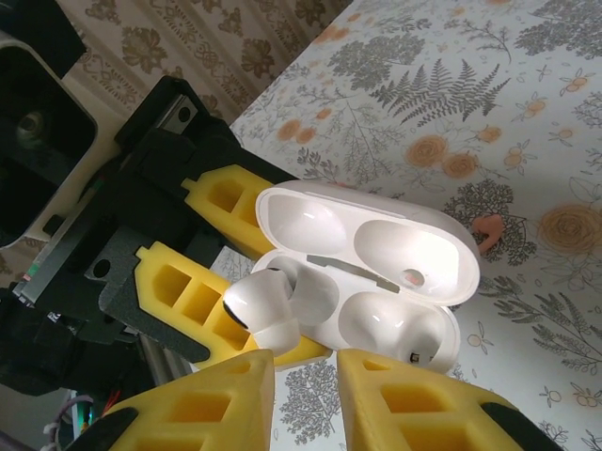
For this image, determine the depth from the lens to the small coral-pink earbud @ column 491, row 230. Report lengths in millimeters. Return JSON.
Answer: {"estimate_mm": 276}
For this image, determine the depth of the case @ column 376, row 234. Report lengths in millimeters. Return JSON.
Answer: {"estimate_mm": 97}
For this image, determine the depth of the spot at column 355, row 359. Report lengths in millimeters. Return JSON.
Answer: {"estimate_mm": 82}
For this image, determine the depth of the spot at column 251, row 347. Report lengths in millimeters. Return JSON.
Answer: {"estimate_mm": 116}
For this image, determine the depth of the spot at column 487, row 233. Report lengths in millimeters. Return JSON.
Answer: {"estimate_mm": 278}
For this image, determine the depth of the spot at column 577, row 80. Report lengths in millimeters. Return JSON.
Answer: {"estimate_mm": 313}
